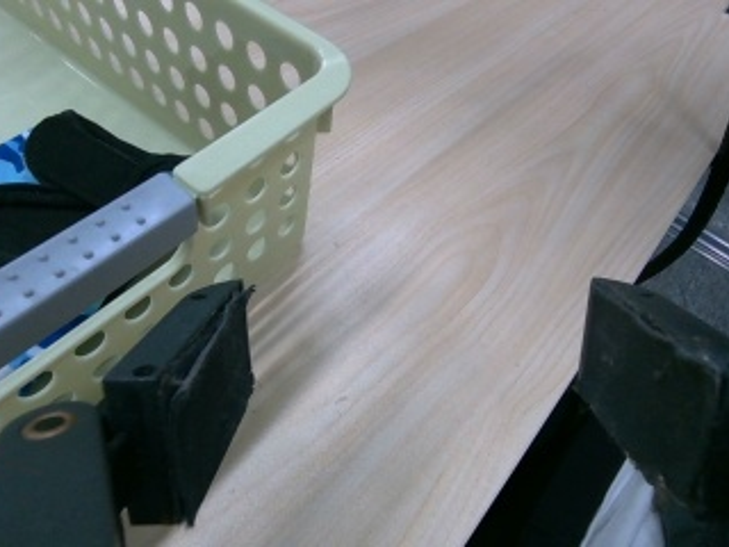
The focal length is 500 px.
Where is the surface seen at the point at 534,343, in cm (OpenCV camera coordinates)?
(6.8, 2.8, 19.6)

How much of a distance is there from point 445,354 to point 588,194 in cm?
12.7

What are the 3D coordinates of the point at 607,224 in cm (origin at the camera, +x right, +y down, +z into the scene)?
(12.0, -2.4, 24.0)

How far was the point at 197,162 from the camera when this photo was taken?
0.113 meters

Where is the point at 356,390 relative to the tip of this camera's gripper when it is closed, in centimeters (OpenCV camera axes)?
(-1.6, 3.4, 6.2)

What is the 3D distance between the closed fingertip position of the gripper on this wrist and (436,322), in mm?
84

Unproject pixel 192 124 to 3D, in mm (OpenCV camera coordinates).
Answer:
(-73, -64, 212)

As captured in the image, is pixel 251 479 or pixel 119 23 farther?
pixel 119 23

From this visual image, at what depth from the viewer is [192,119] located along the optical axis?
0.688 ft

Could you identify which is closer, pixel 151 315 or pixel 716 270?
pixel 151 315

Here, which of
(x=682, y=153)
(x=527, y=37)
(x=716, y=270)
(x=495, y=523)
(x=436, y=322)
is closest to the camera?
(x=436, y=322)

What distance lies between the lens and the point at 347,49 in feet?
0.973

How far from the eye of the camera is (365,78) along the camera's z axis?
28.1cm

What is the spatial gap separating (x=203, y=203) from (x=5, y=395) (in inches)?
2.48

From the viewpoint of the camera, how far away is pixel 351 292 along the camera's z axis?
0.198 meters

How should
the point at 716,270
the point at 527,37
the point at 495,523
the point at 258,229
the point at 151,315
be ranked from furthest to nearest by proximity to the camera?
the point at 716,270 → the point at 527,37 → the point at 495,523 → the point at 258,229 → the point at 151,315

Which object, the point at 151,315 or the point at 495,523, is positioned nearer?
the point at 151,315

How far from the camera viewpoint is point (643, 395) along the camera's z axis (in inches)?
3.02

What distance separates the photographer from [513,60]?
1.035 ft

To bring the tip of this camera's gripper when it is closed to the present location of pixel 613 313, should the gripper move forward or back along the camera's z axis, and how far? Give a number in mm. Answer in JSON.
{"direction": "back", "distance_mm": 29}

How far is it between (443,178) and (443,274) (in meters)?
0.058

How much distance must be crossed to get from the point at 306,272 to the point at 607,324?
133 millimetres

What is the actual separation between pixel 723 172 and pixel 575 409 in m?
0.170

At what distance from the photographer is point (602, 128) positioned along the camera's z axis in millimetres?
286

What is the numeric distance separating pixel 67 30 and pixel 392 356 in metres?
0.219

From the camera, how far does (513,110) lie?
0.284m

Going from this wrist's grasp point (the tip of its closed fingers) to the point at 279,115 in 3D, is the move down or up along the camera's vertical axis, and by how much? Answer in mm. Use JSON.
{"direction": "up", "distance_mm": 48}
